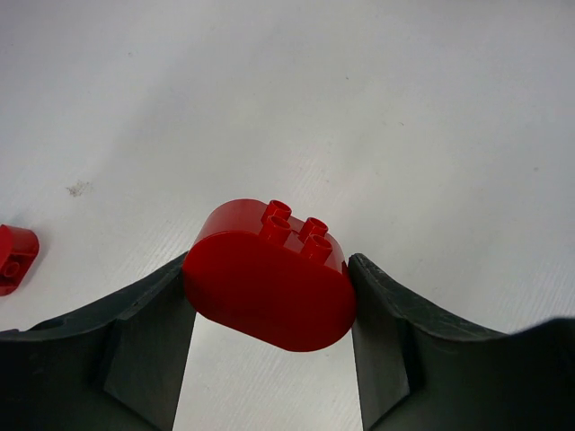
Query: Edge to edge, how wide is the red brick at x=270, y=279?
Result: 59mm
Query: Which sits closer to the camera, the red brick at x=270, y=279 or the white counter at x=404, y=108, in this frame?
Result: The red brick
